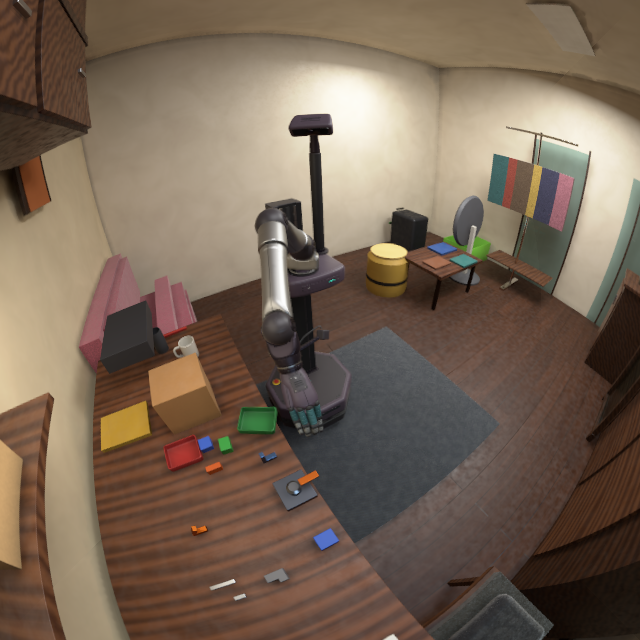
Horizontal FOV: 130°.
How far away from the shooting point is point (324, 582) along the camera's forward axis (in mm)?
507

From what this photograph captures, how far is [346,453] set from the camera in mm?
1569

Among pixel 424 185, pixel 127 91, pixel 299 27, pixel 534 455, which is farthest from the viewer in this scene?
pixel 424 185

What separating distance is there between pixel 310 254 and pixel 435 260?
1929 millimetres

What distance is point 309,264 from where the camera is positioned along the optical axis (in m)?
1.175

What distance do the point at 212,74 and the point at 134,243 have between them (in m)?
1.842

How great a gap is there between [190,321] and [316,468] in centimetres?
140.0

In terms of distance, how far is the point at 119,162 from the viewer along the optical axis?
6.051 ft

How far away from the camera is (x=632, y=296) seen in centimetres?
132.1

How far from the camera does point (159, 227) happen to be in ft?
7.884

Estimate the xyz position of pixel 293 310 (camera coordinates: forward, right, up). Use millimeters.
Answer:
(1442, -136, 49)

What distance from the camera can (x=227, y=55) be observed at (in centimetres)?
174.5

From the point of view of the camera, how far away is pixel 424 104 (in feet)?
10.019

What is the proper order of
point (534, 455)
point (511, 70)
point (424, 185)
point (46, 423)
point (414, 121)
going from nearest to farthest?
point (46, 423) → point (534, 455) → point (511, 70) → point (414, 121) → point (424, 185)

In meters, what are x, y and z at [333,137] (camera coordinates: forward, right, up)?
(2.804, 0.157, 2.121)

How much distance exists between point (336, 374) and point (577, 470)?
1.926 metres

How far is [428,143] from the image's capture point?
3.479m

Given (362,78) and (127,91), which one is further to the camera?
(362,78)

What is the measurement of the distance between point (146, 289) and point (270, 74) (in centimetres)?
262.1

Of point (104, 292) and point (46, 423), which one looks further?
point (104, 292)

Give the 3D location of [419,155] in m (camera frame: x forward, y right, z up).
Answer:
(3.528, 1.481, 2.449)

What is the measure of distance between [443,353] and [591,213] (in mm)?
2587

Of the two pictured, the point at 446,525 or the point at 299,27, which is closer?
the point at 446,525
